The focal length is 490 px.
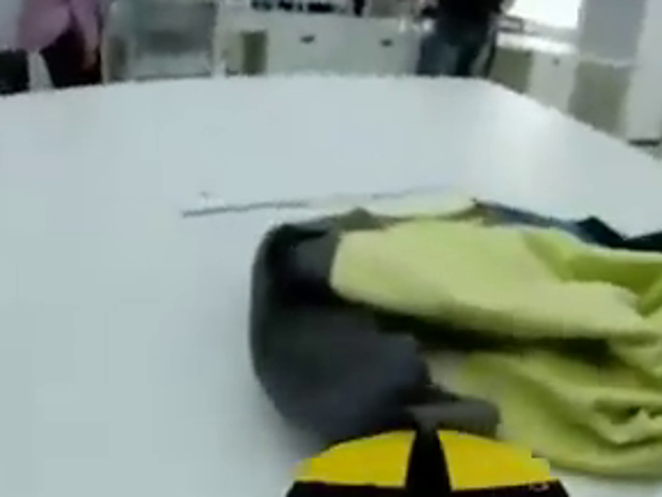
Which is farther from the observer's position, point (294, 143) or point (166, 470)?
point (294, 143)

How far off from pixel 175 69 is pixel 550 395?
86.69 inches

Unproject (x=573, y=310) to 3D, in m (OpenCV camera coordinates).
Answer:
(0.123, 0.033, 0.226)

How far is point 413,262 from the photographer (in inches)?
11.39

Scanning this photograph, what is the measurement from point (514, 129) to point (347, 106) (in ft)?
0.91

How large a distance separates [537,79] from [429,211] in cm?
268.0

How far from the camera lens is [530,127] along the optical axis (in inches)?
29.79

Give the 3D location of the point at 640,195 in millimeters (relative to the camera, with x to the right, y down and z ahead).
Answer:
(387, -65, 523)

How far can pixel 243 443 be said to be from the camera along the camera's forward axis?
0.22 meters

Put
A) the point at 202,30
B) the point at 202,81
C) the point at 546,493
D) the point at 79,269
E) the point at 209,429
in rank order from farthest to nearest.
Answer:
the point at 202,30
the point at 202,81
the point at 79,269
the point at 209,429
the point at 546,493

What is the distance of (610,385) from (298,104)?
2.175 feet

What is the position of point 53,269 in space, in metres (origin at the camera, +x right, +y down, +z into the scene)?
(-0.214, 0.018, 0.329)

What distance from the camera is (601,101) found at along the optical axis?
136.74 inches

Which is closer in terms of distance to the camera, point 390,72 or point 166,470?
point 166,470

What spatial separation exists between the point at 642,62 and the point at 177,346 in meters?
4.39

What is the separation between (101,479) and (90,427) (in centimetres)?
3.4

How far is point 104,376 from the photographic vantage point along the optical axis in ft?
0.81

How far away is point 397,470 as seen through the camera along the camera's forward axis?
96 mm

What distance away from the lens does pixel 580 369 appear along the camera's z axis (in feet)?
0.72

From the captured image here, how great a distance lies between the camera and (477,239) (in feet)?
1.03

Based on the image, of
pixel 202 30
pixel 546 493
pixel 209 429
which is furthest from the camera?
pixel 202 30

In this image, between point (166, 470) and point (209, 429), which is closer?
point (166, 470)

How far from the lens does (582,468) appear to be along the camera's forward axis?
0.637 ft
